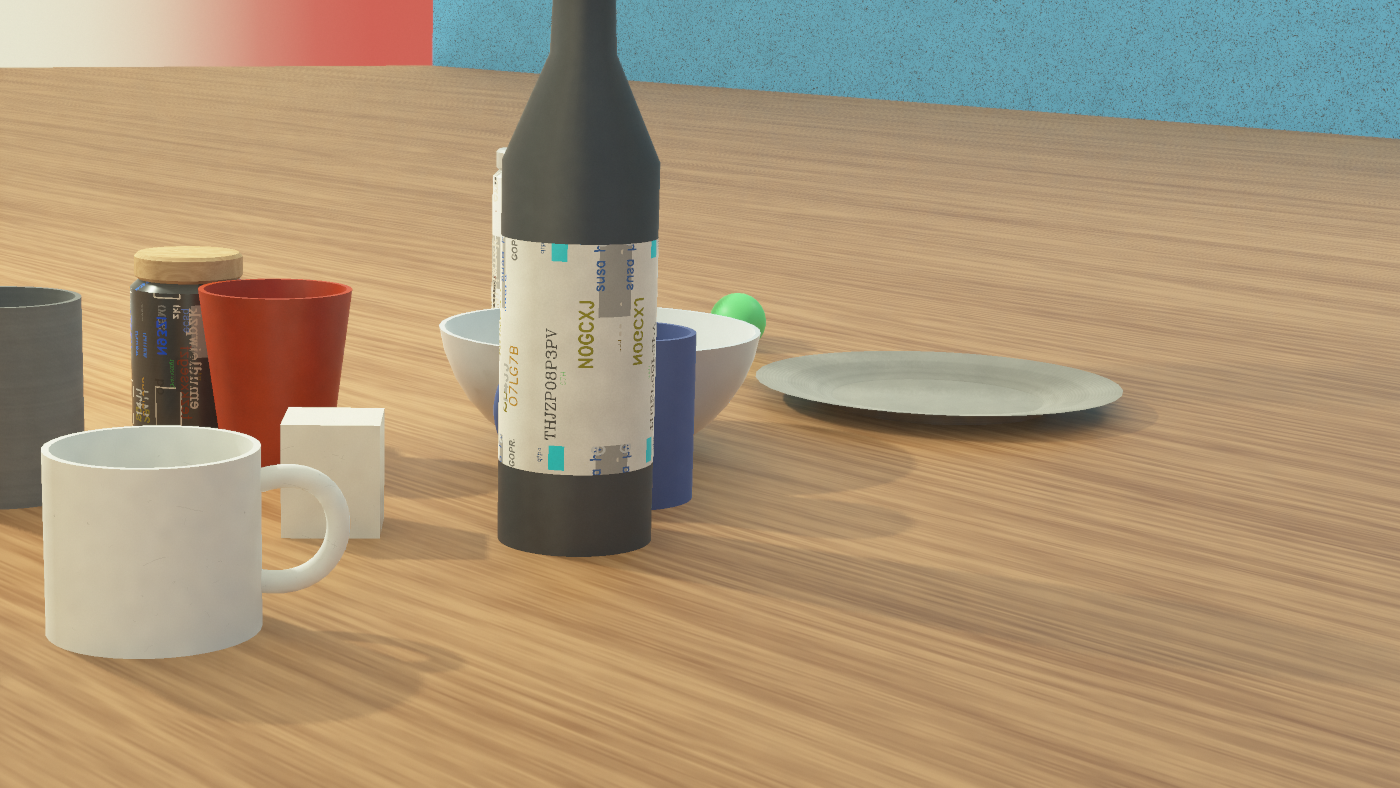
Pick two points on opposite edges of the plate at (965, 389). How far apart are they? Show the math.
Actual size ≈ 23.6 cm
Endpoints: (759, 380), (1120, 396)
Size in pixels = √((1120 - 759)² + (396 - 380)²) = 361 px
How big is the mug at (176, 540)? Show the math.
Actual size ≈ 12.3 cm
Endpoints: (43, 544), (348, 536)
Size in pixels = √((348 - 43)² + (544 - 536)²) = 305 px
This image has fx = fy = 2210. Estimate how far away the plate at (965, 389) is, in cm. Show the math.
Distance = focal length · actual size / size in pixels = 2210 · 23.6 / 361 = 144.5 cm
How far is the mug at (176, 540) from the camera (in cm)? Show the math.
Distance = focal length · actual size / size in pixels = 2210 · 12.3 / 305 = 89.1 cm
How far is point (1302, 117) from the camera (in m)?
4.73
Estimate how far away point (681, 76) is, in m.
6.11
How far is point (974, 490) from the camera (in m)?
1.22
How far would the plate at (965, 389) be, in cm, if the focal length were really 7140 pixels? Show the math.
Distance = focal length · actual size / size in pixels = 7140 · 23.6 / 361 = 466.8 cm
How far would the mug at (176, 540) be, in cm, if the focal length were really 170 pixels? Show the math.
Distance = focal length · actual size / size in pixels = 170 · 12.3 / 305 = 6.9 cm
